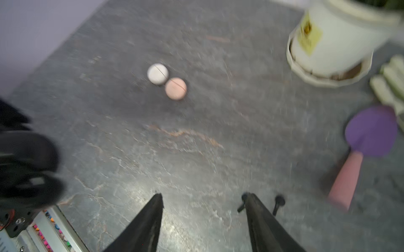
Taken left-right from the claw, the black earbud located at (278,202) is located 13.1 centimeters to the right.
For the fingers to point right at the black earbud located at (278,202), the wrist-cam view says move down.
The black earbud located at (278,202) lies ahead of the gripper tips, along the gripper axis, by 9.9 centimeters.
